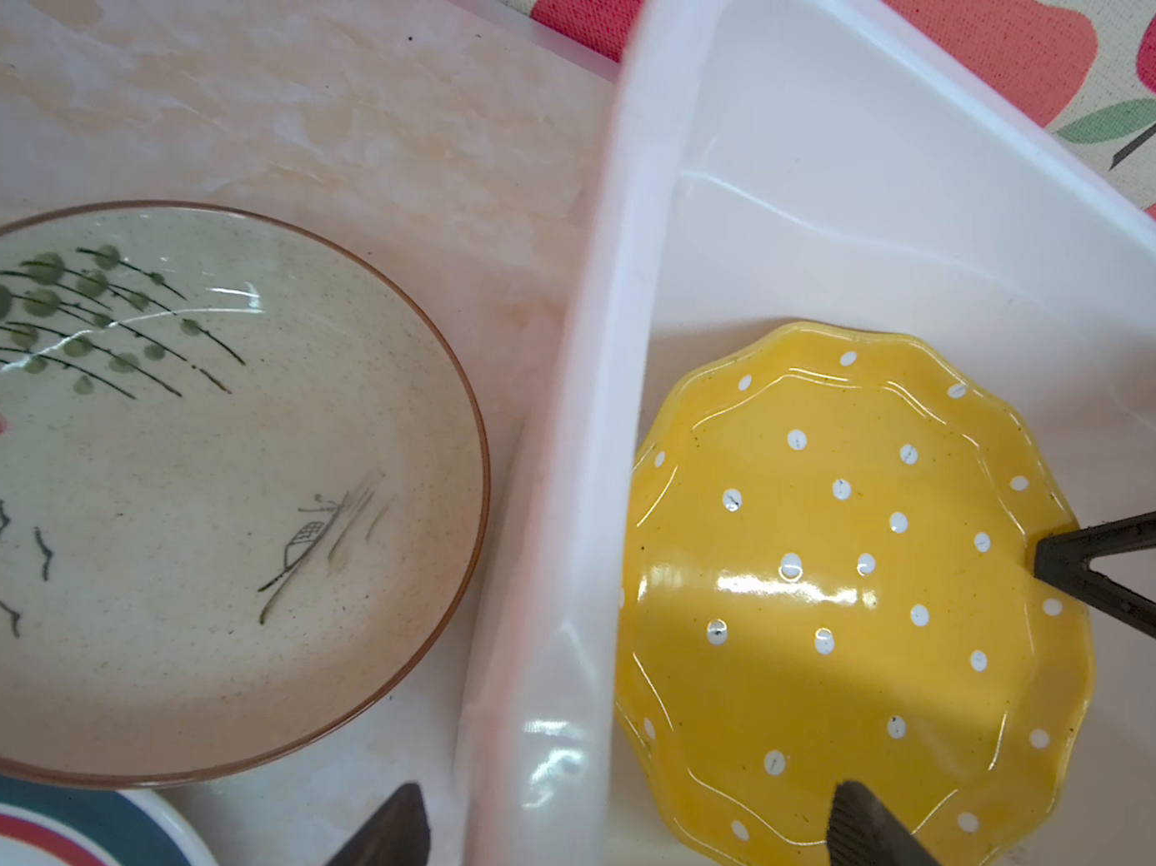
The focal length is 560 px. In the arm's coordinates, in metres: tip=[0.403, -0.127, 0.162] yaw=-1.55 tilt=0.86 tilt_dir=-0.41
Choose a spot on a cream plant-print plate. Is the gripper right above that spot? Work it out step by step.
Cream plant-print plate: pixel (168, 445)
Where the gripper would land: (478, 730)
Offset right in the picture: about -0.112 m
Offset up in the picture: about 0.092 m
Picture right, in the arm's axes = (cos(yaw), sin(yaw)) = (cos(-1.55), sin(-1.55)) = (0.021, -1.000)
Picture up, in the arm's axes = (-sin(yaw), cos(yaw)) = (1.000, 0.021)
Move = offset right * picture right + offset up * picture up = -0.112 * (0.021, -1.000) + 0.092 * (1.000, 0.021) = (0.090, 0.114) m
New position = tip + move = (0.403, -0.127) + (0.090, 0.114) = (0.493, -0.013) m
Distance to move = sqrt(0.090^2 + 0.114^2) = 0.145 m
Lined up (within 0.02 m)? 0.145 >= 0.02, so no
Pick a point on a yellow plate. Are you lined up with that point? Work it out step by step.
Yellow plate: pixel (846, 636)
Where the gripper would land: (478, 730)
Offset right in the picture: about 0.106 m
Offset up in the picture: about 0.031 m
Picture right, in the arm's axes = (cos(yaw), sin(yaw)) = (cos(-1.55), sin(-1.55)) = (0.021, -1.000)
Picture up, in the arm's axes = (-sin(yaw), cos(yaw)) = (1.000, 0.021)
Move = offset right * picture right + offset up * picture up = 0.106 * (0.021, -1.000) + 0.031 * (1.000, 0.021) = (0.033, -0.105) m
New position = tip + move = (0.403, -0.127) + (0.033, -0.105) = (0.436, -0.232) m
Distance to move = sqrt(0.033^2 + (-0.105)^2) = 0.110 m
Lined up (within 0.02 m)? 0.110 >= 0.02, so no
